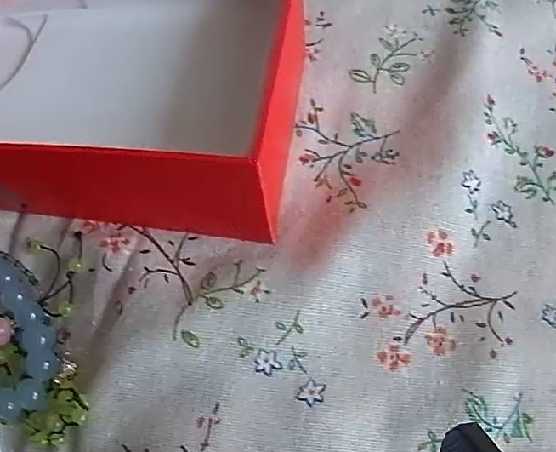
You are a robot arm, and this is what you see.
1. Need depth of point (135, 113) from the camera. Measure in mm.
175 millimetres.
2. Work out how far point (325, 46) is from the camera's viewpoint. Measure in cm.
23.2 centimetres.
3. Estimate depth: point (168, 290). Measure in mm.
180 millimetres.
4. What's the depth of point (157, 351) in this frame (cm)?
17.1 centimetres.
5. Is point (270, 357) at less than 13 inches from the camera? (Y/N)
Y.
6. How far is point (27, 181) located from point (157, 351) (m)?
0.077 metres.
